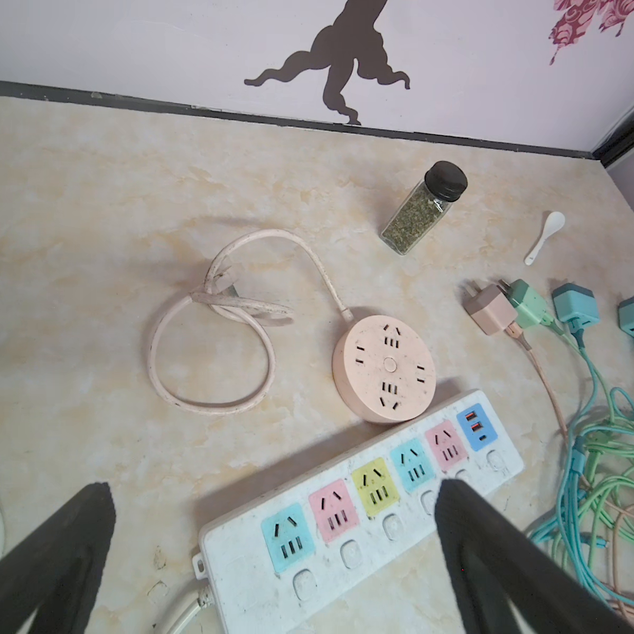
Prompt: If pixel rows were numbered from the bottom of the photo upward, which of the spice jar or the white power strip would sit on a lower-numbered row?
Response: The white power strip.

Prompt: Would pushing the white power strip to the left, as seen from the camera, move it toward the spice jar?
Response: No.

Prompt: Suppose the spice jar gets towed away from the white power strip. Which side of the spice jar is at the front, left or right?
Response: Right.

